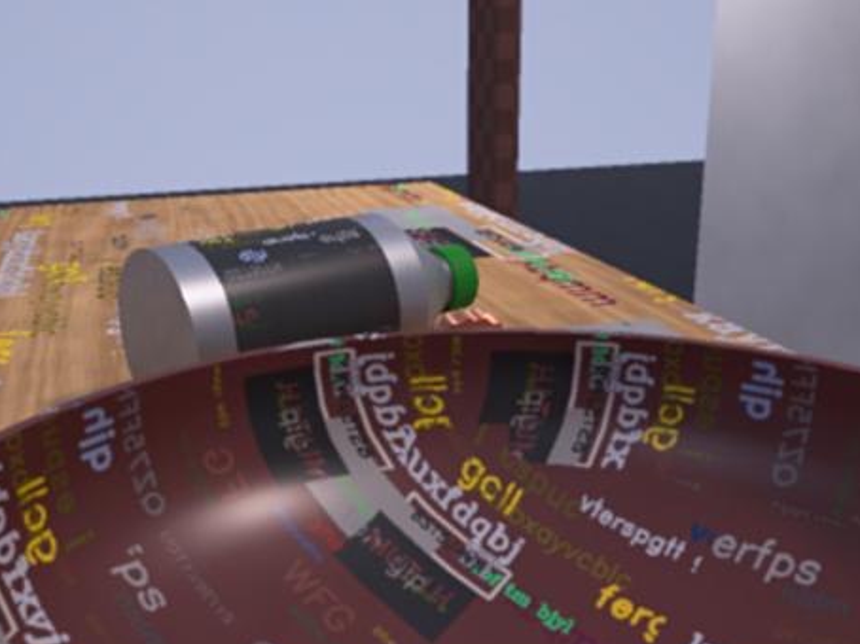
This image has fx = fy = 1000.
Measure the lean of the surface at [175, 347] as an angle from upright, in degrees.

0

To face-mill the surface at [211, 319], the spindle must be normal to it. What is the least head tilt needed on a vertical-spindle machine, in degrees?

66

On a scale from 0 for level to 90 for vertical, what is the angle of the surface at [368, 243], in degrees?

36

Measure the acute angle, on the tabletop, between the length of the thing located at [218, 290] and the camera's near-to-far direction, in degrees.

50

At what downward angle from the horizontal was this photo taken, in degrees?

17

